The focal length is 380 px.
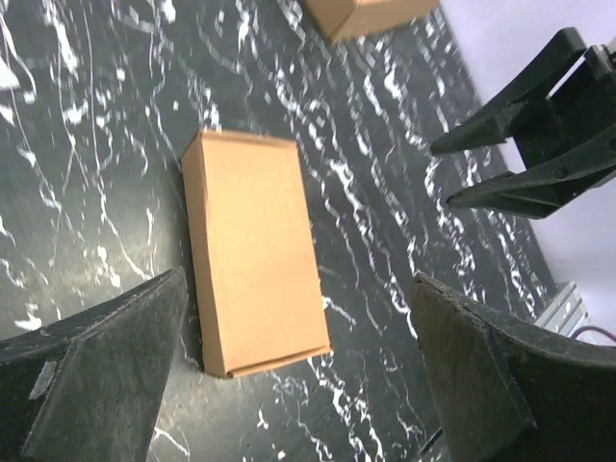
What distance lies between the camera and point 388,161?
48.5cm

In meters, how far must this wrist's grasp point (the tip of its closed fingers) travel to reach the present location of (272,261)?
0.147

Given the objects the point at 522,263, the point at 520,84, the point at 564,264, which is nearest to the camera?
the point at 520,84

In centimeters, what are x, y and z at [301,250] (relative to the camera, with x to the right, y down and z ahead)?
(0.1, 1.4, 31.2)

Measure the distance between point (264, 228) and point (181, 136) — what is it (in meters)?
0.118

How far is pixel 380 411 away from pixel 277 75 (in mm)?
373

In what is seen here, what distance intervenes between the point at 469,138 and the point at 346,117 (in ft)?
0.587

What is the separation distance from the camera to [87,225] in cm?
27.4

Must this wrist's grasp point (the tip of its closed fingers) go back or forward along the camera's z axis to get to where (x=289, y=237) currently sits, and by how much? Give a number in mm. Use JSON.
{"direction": "forward", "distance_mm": 159}

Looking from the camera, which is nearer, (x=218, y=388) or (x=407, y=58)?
(x=218, y=388)

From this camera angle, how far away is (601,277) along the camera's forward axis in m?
0.664

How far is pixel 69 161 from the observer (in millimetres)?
277

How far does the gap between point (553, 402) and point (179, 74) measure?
366mm

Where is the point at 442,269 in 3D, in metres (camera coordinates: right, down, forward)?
(0.186, 0.048, 0.495)

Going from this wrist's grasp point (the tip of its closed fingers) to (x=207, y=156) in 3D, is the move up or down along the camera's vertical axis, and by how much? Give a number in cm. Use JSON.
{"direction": "up", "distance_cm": 7.7}

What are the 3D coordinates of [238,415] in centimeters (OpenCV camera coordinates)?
(-5.1, 14.7, 30.3)

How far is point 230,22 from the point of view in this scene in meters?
0.394

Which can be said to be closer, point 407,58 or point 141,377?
point 141,377

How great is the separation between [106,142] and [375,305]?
0.996 ft

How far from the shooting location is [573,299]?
68.8cm

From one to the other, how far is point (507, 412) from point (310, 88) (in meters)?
0.416

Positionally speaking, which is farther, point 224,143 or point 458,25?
point 458,25

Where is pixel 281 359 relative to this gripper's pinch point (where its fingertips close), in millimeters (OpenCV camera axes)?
(-13, 76, 134)

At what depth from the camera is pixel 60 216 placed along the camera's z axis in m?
0.266

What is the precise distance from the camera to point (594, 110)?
0.258 meters

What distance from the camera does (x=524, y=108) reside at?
29.3cm

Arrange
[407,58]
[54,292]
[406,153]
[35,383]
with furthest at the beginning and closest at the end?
[407,58]
[406,153]
[54,292]
[35,383]
